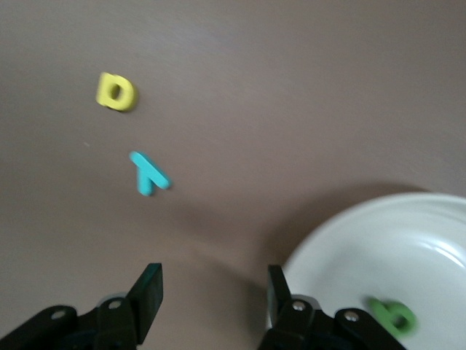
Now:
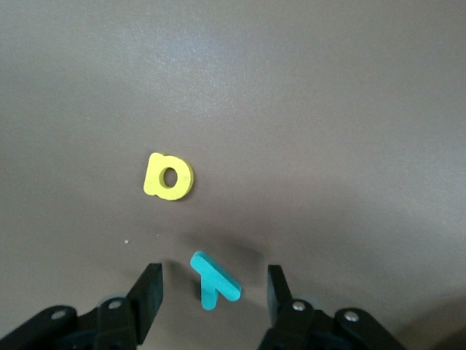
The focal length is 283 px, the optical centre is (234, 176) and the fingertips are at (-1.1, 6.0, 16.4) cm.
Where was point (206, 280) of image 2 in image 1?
[141, 171]
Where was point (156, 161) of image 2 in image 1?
[105, 78]
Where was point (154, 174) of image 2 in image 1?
[104, 88]
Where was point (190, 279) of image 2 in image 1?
[129, 169]
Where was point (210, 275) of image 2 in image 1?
[145, 168]
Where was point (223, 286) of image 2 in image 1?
[154, 176]
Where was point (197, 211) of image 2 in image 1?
[138, 120]
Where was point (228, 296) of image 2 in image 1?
[158, 184]
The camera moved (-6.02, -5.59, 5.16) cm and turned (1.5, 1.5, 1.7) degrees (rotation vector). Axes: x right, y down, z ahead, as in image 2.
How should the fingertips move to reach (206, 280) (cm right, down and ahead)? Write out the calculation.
Match in image 1: (141, 171)
Lens distortion: small
With the camera's turn undone = (141, 171) rotated by (-1.5, -1.5, -1.7) degrees = (133, 181)
Disparity in y = 181 − 280 = -99 px
Pixels from centre = 181 − 176 = 5 px
Depth = (focal length × move down − pixels from centre × move ahead) / disparity = (283 × (-5.59) − 5 × 5.16) / (-99) = (-1581.97 − 25.8) / (-99) = -1607.77 / (-99) = 16.2 cm
Right of the camera = (x − centre x) × depth / focal length = (206 − 234) × 16.2 / 283 = -1.6 cm
Down from the camera = (y − centre y) × depth / focal length = (280 − 176) × 16.2 / 283 = 6.0 cm
Offset = (right, down, depth) − fingertips = (-1.6, 6.0, 16.2) − (-1.1, 6.0, 16.4) = (-0.5, 0.0, -0.2) cm
Would the fingertips close on that exact spot? yes
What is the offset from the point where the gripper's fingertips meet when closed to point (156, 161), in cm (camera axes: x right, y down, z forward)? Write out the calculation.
Match in image 1: (105, 78)
Lens distortion: small
With the camera's turn undone = (105, 78) rotated by (-1.5, -1.5, -1.7) degrees = (94, 89)
Disparity in y = 89 − 161 = -72 px
Pixels from centre = 89 − 176 = -87 px
Depth = (focal length × move down − pixels from centre × move ahead) / disparity = (283 × (-5.59) − (-87) × 5.16) / (-72) = (-1581.97 − (-448.92)) / (-72) = -1133.05 / (-72) = 15.7 cm
Right of the camera = (x − centre x) × depth / focal length = (156 − 234) × 15.7 / 283 = -4.3 cm
Down from the camera = (y − centre y) × depth / focal length = (161 − 176) × 15.7 / 283 = -0.8 cm
Offset = (right, down, depth) − fingertips = (-4.3, -0.8, 15.7) − (-1.1, 6.0, 16.4) = (-3.2, -6.8, -0.7) cm
Would the fingertips close on that exact spot? no
